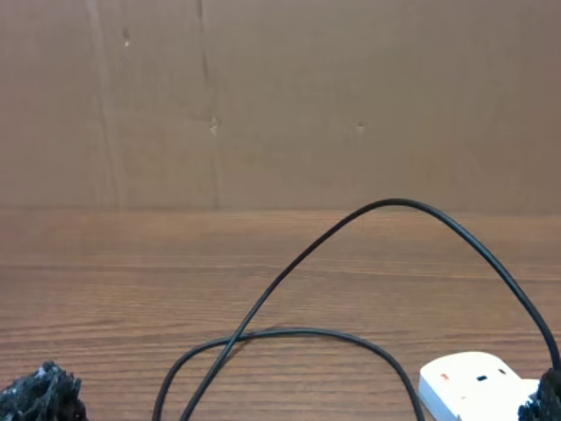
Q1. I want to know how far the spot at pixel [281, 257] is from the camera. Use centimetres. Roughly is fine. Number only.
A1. 52

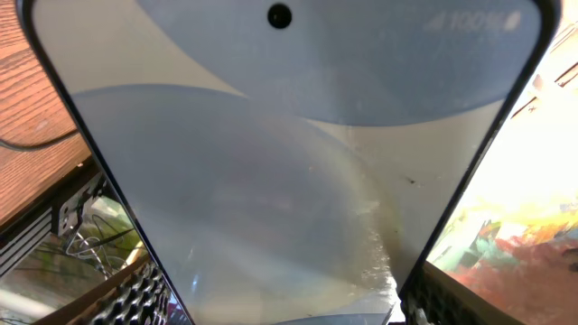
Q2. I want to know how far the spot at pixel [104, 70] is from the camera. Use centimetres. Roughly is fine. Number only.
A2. 5

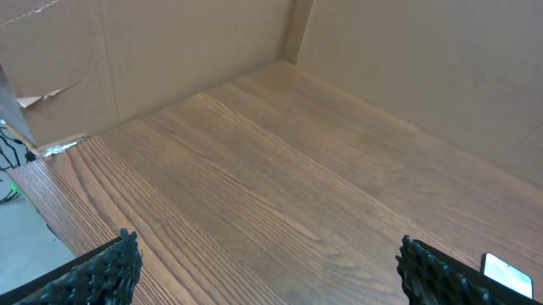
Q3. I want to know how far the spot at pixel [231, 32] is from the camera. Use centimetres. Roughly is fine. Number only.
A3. 73

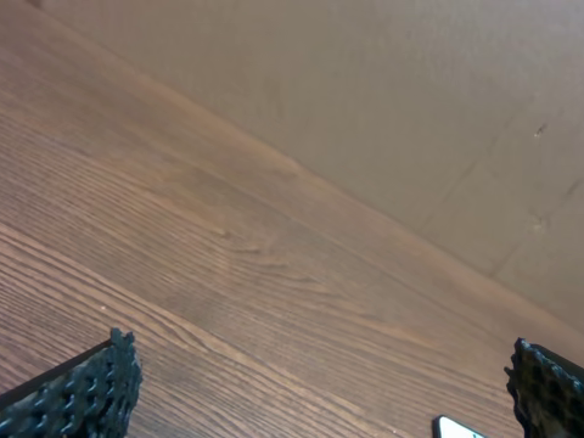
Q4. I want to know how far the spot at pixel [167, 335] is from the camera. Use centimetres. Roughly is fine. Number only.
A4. 28

